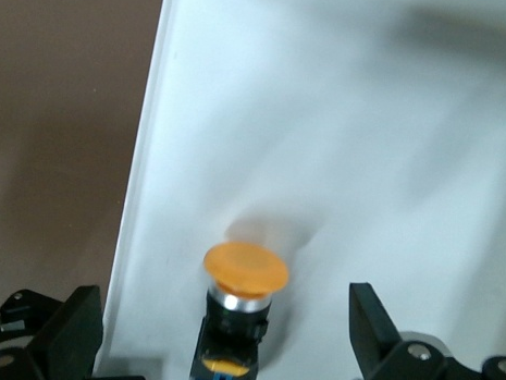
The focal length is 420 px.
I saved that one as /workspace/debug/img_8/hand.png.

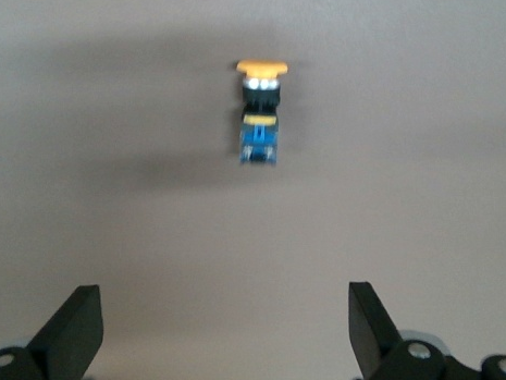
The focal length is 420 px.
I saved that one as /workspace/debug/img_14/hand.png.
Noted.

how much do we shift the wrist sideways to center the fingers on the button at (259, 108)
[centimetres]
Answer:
Right: 1.7 centimetres
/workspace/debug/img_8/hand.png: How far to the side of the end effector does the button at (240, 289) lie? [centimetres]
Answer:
Right: 0.5 centimetres
